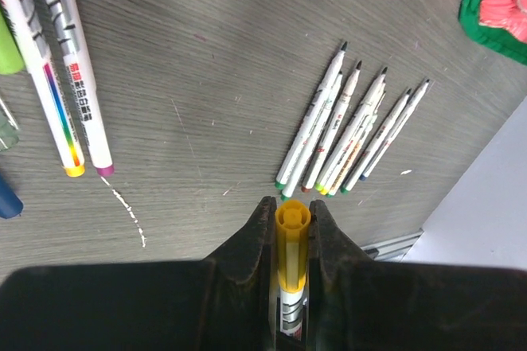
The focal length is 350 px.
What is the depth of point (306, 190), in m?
0.341
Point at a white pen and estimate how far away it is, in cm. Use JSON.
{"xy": [313, 114], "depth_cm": 27.2}
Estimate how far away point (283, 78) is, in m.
0.241
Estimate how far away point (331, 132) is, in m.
0.303
